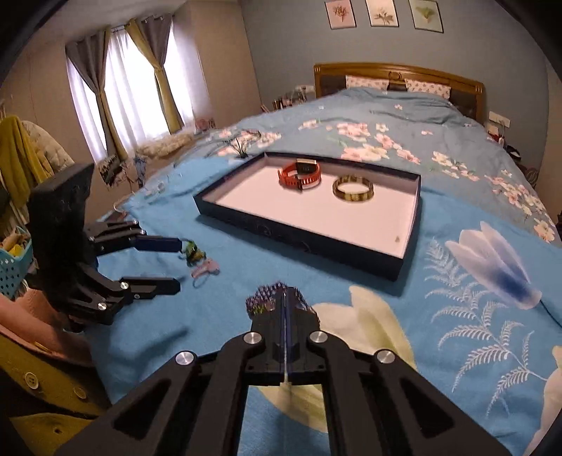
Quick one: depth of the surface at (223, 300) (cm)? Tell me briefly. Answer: 20 cm or so.
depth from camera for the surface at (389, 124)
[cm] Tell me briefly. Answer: About 81 cm from the camera.
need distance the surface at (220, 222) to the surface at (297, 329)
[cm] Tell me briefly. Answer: Around 24 cm, point to point.
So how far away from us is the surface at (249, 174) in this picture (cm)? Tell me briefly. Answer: 39 cm, roughly.
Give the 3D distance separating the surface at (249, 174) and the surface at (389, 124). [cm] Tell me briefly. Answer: They're about 82 cm apart.
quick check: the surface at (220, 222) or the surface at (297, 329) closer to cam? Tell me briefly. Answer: The surface at (297, 329) is the nearer one.
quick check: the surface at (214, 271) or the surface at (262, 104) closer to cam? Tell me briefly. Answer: The surface at (214, 271) is the nearer one.
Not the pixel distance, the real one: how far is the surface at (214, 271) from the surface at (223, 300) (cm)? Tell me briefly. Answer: My estimate is 4 cm.
